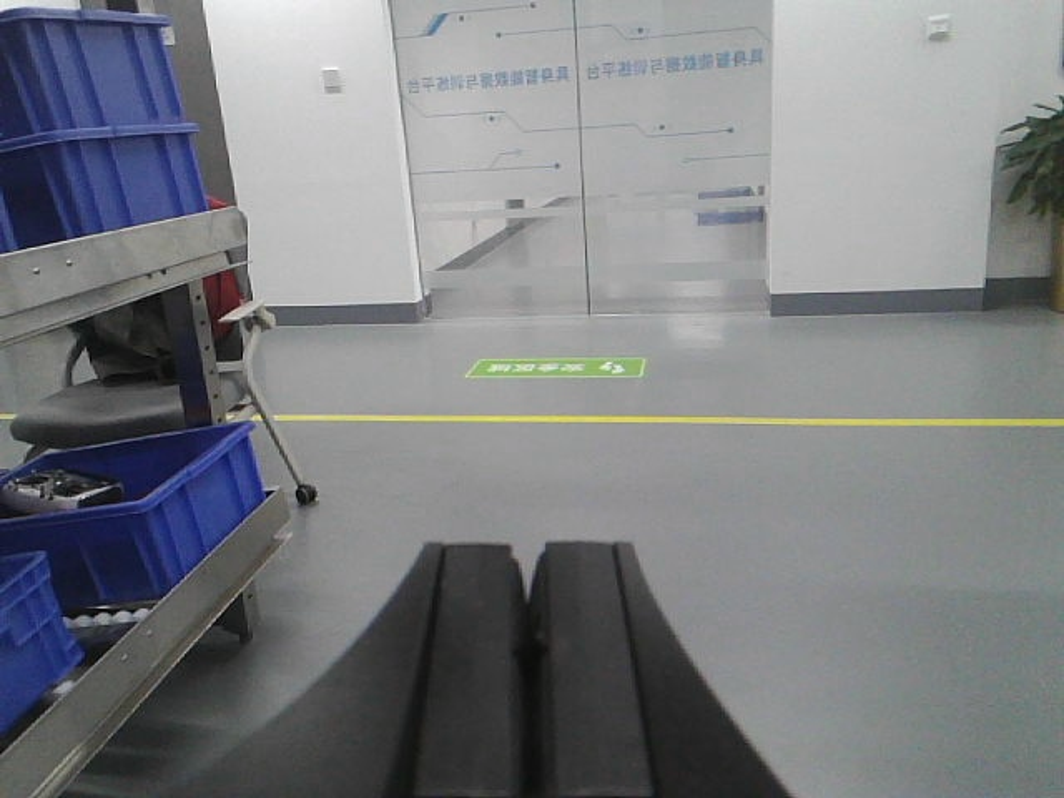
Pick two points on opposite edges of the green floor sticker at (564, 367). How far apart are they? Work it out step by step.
True span ~ 71.5 cm
Edge pixels: (472, 367), (644, 367)
Span in pixels = 644 - 472 = 172 px
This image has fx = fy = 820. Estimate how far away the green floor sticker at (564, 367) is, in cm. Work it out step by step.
Depth = focal length * true span / span in pixels = 820 * 71.5 / 172 = 340.9 cm
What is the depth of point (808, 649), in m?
1.54
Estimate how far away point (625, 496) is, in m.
2.21
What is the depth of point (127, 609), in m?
1.31
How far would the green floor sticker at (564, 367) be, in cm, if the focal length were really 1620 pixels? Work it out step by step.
Depth = focal length * true span / span in pixels = 1620 * 71.5 / 172 = 673.4 cm
